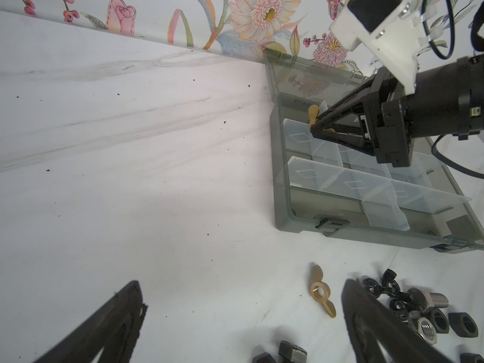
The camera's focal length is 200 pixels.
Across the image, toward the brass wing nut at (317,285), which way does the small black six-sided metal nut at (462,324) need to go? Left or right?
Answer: Left
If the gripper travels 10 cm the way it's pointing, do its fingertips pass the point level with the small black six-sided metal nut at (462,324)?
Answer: Yes
